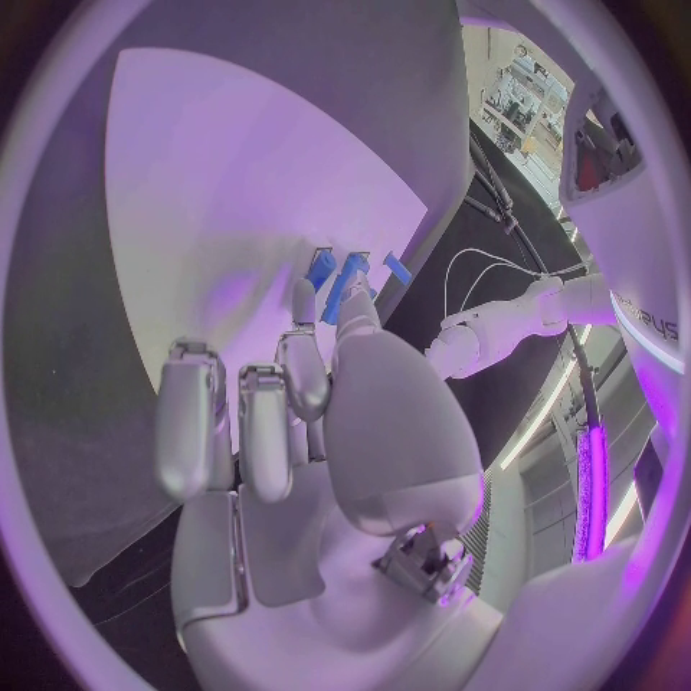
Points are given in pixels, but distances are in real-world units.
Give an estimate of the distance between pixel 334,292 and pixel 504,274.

73 centimeters

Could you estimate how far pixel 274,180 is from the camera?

8 centimeters

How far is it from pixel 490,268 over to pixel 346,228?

70 centimeters

